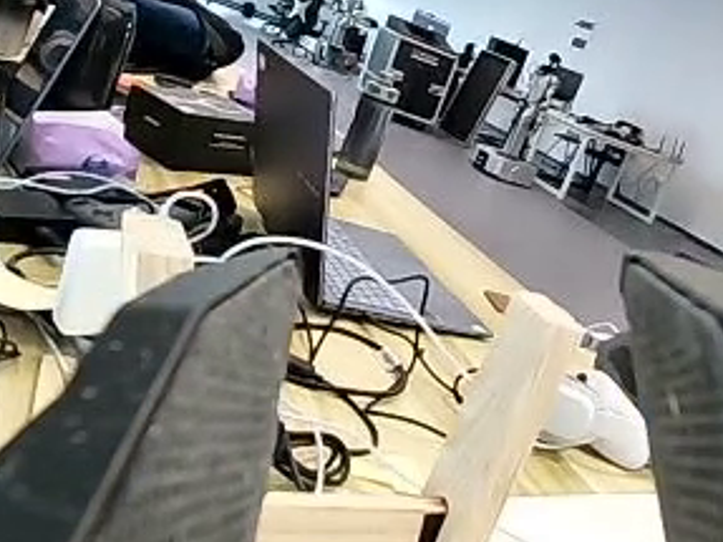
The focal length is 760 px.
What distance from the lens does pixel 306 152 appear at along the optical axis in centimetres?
89.6

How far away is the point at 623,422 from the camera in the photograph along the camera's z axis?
0.746 meters

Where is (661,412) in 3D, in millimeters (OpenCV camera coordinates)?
(34, 16, 83)

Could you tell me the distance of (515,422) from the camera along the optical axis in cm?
31.5

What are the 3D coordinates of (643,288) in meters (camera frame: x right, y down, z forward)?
(0.034, 0.002, 0.087)

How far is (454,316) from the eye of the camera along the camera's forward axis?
1.031 m

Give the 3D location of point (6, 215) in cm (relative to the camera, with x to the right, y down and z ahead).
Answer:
(-34.6, -5.6, 81.1)

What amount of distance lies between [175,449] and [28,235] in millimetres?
820

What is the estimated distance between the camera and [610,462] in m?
0.772

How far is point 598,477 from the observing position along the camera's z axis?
74.4 centimetres

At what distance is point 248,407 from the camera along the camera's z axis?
0.086 metres

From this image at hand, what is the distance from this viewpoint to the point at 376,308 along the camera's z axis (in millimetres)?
943

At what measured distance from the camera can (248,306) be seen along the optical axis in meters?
0.086
